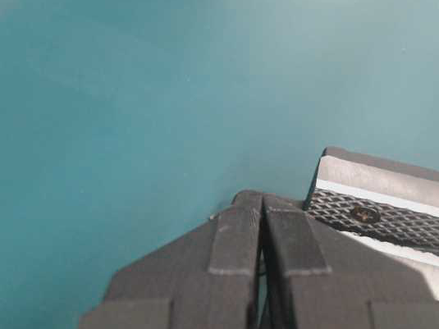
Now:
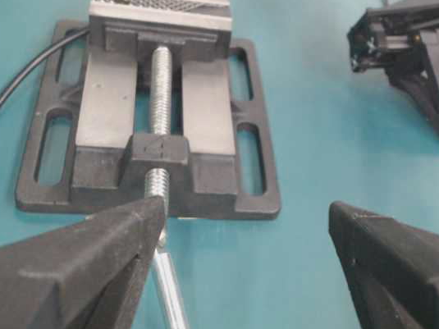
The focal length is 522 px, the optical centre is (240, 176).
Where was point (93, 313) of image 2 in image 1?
on the gripper
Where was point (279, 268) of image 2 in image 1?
out of view
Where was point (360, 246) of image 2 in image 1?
on the gripper
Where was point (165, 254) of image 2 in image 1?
out of view
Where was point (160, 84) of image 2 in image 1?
out of view
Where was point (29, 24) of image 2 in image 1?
[184, 194]
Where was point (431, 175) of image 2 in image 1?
out of view
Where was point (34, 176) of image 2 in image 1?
out of view
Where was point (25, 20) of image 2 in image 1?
[179, 184]
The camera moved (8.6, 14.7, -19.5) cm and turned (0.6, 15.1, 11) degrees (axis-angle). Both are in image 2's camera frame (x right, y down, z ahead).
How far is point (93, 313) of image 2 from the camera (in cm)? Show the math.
In image 1: it moves with the camera, so can't triangulate
Estimated depth ≈ 13.0 cm
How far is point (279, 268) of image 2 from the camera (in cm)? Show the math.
In image 1: out of view, so can't triangulate
Estimated depth ≈ 32.6 cm
